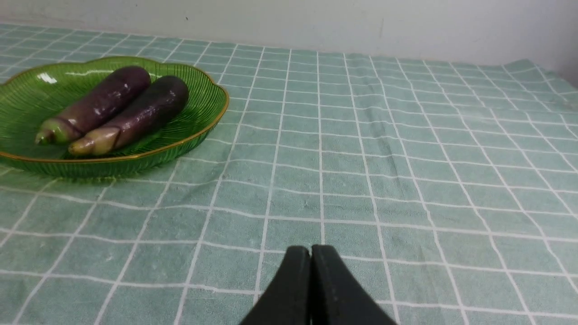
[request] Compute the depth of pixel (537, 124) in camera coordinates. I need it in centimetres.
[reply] Around 56.3 cm.
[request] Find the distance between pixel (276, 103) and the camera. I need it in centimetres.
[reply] Maybe 56.0 cm.
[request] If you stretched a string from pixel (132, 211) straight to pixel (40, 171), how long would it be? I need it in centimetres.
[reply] Close to 8.7 cm.
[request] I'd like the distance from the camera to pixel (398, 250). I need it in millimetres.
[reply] Roughly 341 mm.
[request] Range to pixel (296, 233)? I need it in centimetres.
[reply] I'd estimate 34.7 cm.
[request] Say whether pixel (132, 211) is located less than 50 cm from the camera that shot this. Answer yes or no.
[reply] Yes
